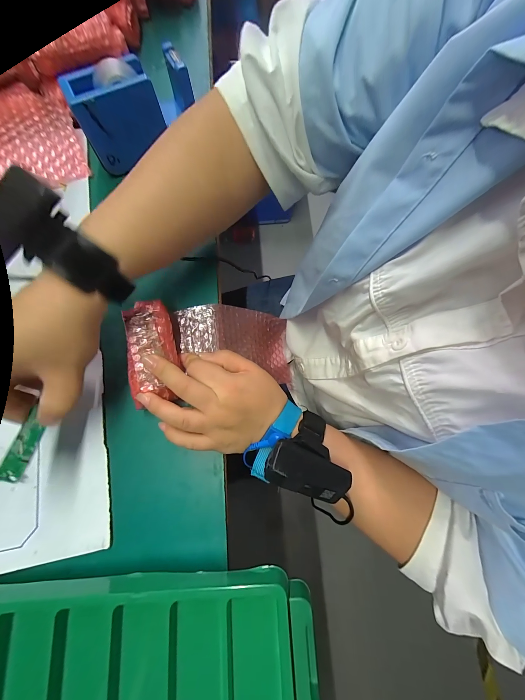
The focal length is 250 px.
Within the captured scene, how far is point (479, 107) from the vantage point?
13.0 centimetres

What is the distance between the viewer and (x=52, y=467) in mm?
239

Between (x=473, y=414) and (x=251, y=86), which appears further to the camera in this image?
(x=251, y=86)

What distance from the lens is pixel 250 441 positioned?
24.7 cm

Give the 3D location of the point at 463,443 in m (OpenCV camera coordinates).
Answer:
(0.115, 0.054, 0.146)

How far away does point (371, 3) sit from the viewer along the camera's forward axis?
0.483 ft

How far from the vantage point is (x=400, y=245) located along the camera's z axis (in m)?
0.178

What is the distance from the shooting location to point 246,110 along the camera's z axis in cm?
19.9

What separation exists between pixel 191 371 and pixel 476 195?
23.0cm

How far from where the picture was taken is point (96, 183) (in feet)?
1.089

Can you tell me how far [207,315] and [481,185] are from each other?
233mm

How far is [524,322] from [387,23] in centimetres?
18.9

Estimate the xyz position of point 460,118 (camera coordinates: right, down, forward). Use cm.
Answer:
(10.6, -12.4, 13.6)

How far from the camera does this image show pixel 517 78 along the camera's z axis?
0.387 feet

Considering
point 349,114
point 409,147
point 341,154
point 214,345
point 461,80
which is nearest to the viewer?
point 461,80

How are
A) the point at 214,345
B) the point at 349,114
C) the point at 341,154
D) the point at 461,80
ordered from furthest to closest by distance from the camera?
1. the point at 214,345
2. the point at 341,154
3. the point at 349,114
4. the point at 461,80

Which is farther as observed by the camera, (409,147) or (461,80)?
(409,147)

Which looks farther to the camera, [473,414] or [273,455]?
[273,455]

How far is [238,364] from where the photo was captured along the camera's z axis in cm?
25.7

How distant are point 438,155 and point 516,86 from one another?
35mm

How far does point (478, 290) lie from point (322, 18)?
20.4cm

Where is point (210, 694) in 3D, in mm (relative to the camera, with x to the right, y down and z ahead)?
(-44, 293, 216)

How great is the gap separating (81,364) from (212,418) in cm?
11.0
